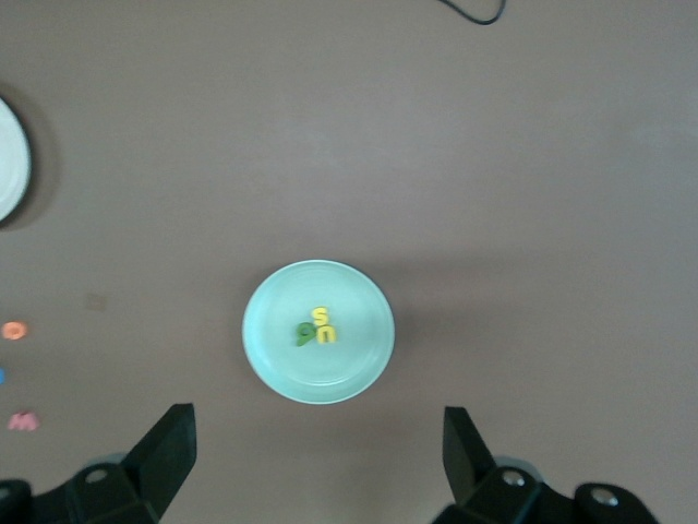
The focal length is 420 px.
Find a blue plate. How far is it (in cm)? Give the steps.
Pixel: (319, 326)
Edges: (242, 331), (394, 331)
Size in the image = 394 - 242 = 152 px
True size ≈ 20.1 cm
Distance from the camera = focal length · true size / size in the image = 420 · 20.1 / 152 = 55.5 cm
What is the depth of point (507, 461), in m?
0.606
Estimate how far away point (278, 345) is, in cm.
58.2
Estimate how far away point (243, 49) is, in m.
0.531
